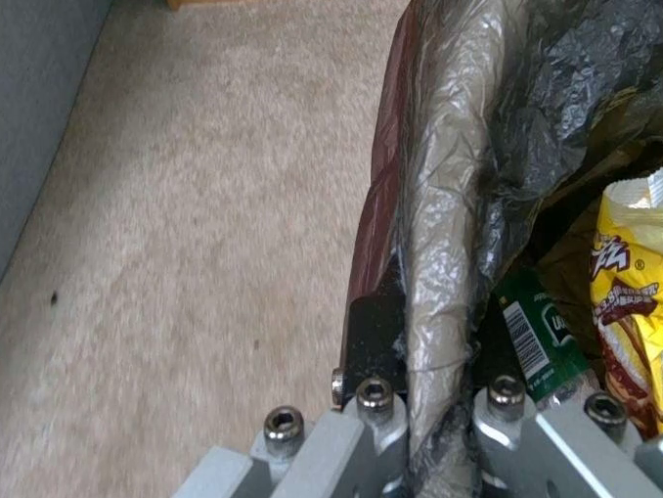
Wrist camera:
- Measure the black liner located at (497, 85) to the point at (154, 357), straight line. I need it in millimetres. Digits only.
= 475
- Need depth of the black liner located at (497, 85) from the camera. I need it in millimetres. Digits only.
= 113
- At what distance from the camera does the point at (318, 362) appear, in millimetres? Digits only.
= 481
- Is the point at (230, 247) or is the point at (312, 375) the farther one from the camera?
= point at (230, 247)
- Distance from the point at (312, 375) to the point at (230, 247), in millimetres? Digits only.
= 168
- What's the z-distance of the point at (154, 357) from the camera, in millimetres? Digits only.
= 516
